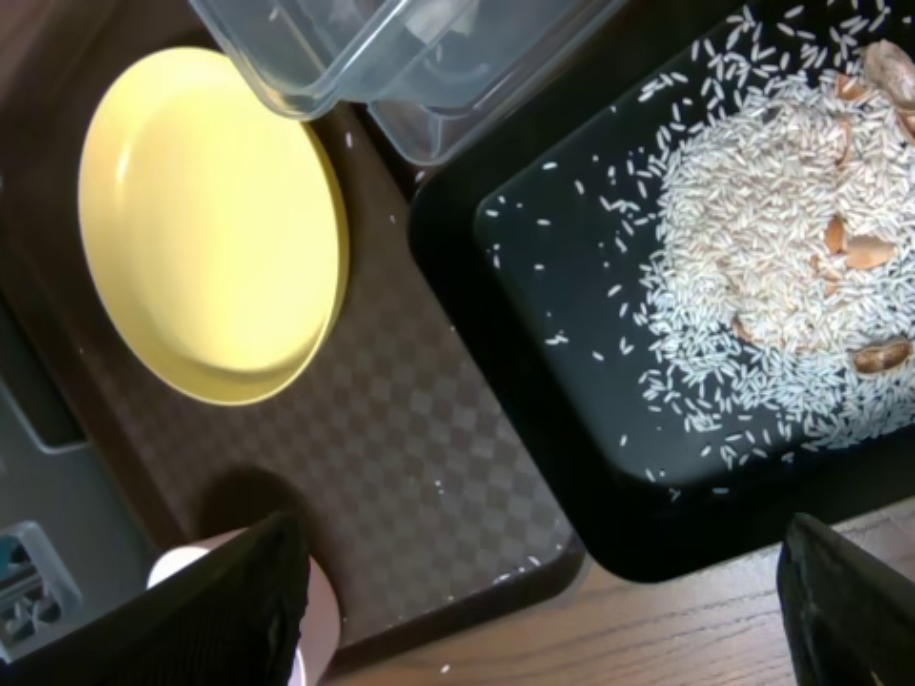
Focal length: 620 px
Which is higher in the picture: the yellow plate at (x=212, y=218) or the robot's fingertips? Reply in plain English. In the picture, the yellow plate at (x=212, y=218) appears higher than the robot's fingertips.
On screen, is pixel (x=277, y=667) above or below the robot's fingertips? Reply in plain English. In the image, pixel (x=277, y=667) is below the robot's fingertips.
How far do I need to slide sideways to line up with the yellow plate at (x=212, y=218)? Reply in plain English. Lining my fingers up with the yellow plate takes a sideways move of 7.1 inches to the left.
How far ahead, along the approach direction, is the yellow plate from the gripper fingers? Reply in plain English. Counting only the direction the gripper points, the yellow plate is ahead of the jaw tips by 10.4 inches.
